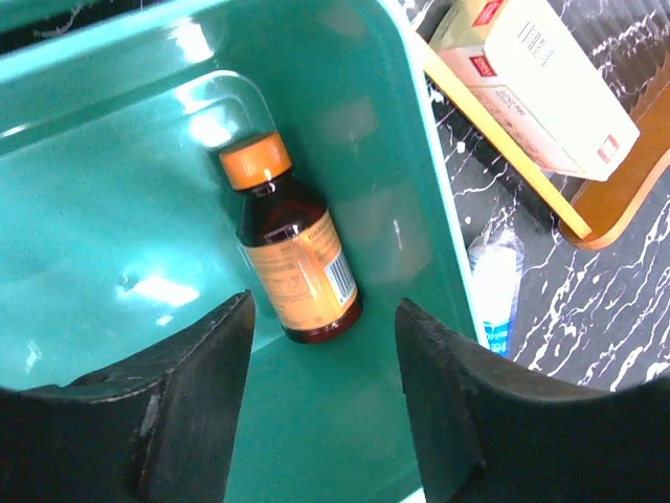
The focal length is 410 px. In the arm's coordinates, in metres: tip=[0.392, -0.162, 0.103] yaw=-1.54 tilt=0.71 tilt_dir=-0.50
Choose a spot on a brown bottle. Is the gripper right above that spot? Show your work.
Brown bottle: pixel (287, 235)
Where the gripper would land: (290, 276)
Gap right in the image ≈ -0.001 m
Gap up in the image ≈ 0.019 m
Image right, in the arm's axes = (cos(yaw), sin(yaw)) = (cos(-1.54), sin(-1.54)) = (0.031, -1.000)
Image up, in the arm's axes = (-sin(yaw), cos(yaw)) = (1.000, 0.031)
Move = gap right × image right + gap up × image up = -0.001 × (0.031, -1.000) + 0.019 × (1.000, 0.031) = (0.019, 0.002) m
Goal = tip + move = (0.392, -0.162) + (0.019, 0.002) = (0.411, -0.160) m
Distance to move = √(0.019² + 0.002²) = 0.019 m
Lined up (within 0.02 m)? 0.019 < 0.02, so yes
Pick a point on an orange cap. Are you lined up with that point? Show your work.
Orange cap: pixel (257, 159)
Where the gripper would land: (290, 276)
Gap right in the image ≈ -0.011 m
Gap up in the image ≈ 0.050 m
Image right, in the arm's axes = (cos(yaw), sin(yaw)) = (cos(-1.54), sin(-1.54)) = (0.031, -1.000)
Image up, in the arm's axes = (-sin(yaw), cos(yaw)) = (1.000, 0.031)
Move = gap right × image right + gap up × image up = -0.011 × (0.031, -1.000) + 0.050 × (1.000, 0.031) = (0.050, 0.013) m
Goal = tip + move = (0.392, -0.162) + (0.050, 0.013) = (0.442, -0.149) m
Distance to move = √(0.050² + 0.013²) = 0.052 m
Lined up (within 0.02 m)? 0.052 ≥ 0.02, so no
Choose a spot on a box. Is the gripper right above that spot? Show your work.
Box: pixel (510, 49)
Where the gripper would land: (290, 276)
Gap right in the image ≈ 0.099 m
Gap up in the image ≈ 0.097 m
Image right, in the arm's axes = (cos(yaw), sin(yaw)) = (cos(-1.54), sin(-1.54)) = (0.031, -1.000)
Image up, in the arm's axes = (-sin(yaw), cos(yaw)) = (1.000, 0.031)
Move = gap right × image right + gap up × image up = 0.099 × (0.031, -1.000) + 0.097 × (1.000, 0.031) = (0.100, -0.096) m
Goal = tip + move = (0.392, -0.162) + (0.100, -0.096) = (0.492, -0.258) m
Distance to move = √(0.100² + (-0.096)²) = 0.139 m
Lined up (within 0.02 m)? 0.139 ≥ 0.02, so no
